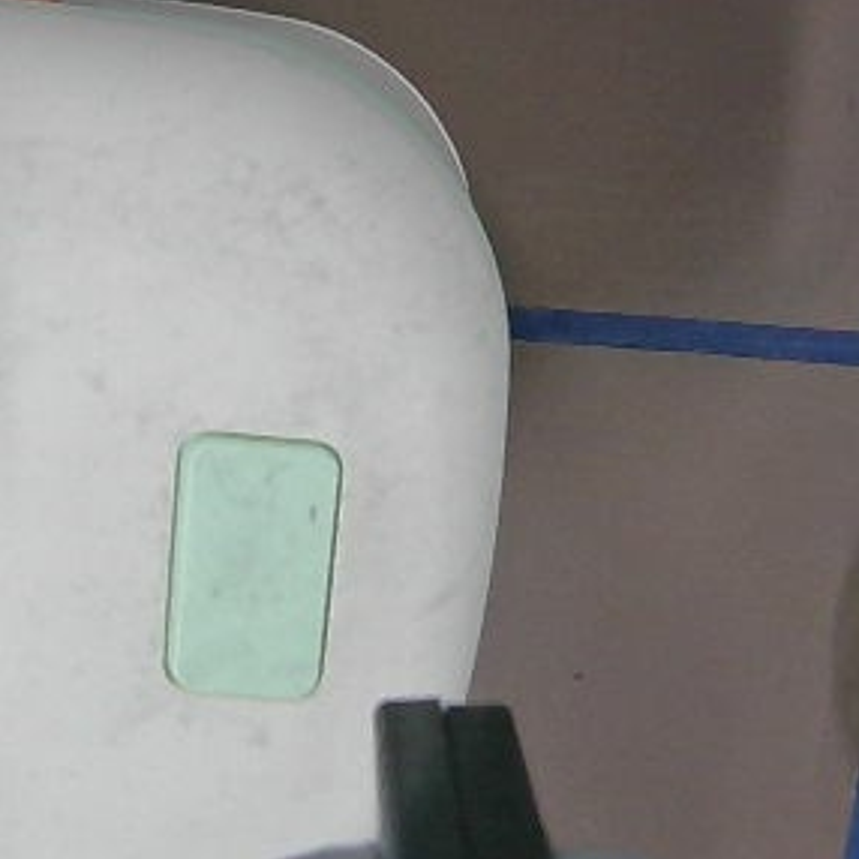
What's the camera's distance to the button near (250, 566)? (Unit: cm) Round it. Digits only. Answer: 22
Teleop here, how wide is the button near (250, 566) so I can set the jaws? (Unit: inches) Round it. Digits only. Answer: 1
